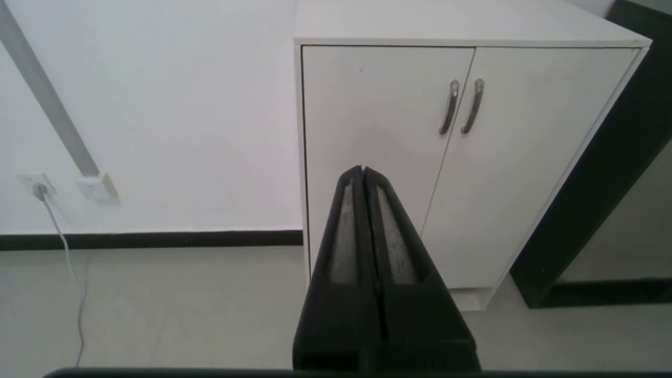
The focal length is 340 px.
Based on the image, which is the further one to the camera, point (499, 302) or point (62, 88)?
point (499, 302)

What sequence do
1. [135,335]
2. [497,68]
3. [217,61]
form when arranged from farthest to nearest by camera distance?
1. [135,335]
2. [217,61]
3. [497,68]

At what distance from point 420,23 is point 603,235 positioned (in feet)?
2.188

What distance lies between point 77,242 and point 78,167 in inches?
13.12

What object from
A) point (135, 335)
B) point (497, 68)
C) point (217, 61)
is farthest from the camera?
point (135, 335)

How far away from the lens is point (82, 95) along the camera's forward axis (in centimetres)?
75.2

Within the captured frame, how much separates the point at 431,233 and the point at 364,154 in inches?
10.61

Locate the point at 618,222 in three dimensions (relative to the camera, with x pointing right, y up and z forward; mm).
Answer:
(627, -62, 752)

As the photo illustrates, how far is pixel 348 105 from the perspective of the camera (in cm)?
50.7

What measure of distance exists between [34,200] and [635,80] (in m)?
1.464

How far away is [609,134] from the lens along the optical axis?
71.1cm

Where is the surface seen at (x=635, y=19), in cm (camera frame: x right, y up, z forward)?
(58.0, 33.7, 65.9)

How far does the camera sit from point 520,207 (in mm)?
700

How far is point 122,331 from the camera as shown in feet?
3.007

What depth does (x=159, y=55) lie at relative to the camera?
0.706 m

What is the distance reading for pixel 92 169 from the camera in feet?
2.880

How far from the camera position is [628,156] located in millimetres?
667

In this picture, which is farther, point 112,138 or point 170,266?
point 170,266

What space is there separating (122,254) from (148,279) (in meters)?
0.141

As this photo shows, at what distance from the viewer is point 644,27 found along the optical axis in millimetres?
642

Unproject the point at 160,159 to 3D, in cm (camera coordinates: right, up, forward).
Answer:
(-44.9, 8.9, 87.8)

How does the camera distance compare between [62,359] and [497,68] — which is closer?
[497,68]

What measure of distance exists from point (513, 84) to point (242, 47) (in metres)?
0.520
